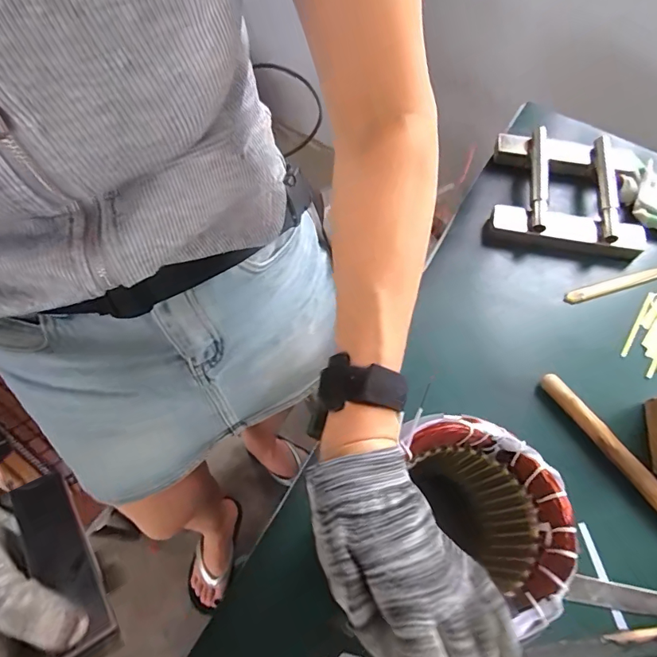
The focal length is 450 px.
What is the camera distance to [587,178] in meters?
0.632

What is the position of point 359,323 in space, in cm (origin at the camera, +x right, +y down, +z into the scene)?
(1.9, -0.3, 27.4)

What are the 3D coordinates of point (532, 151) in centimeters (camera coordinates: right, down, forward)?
(28.6, -24.7, 61.1)

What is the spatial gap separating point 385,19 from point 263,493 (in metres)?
1.074

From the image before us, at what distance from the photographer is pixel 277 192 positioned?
0.349 m

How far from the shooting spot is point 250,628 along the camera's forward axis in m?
0.408

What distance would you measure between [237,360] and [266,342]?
36mm

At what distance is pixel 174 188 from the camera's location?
264 mm

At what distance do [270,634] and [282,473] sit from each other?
704 mm

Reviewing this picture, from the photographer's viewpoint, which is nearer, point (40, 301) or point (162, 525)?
point (40, 301)

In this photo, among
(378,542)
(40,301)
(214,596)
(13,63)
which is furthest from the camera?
(214,596)

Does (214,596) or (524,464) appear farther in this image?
(214,596)

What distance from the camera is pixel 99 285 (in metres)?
0.262

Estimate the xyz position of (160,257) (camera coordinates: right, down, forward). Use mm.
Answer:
(-100, -42, 270)

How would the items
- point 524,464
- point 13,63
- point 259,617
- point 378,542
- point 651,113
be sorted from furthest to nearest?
1. point 651,113
2. point 259,617
3. point 524,464
4. point 378,542
5. point 13,63

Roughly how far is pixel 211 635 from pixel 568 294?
0.540 meters

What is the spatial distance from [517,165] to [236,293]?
0.480m

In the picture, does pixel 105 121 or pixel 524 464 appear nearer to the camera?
pixel 105 121

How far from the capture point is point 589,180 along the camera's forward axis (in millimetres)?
631

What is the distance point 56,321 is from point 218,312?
0.116m

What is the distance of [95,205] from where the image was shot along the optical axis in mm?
269

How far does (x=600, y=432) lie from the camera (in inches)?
18.27

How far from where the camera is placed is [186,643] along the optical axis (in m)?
0.960
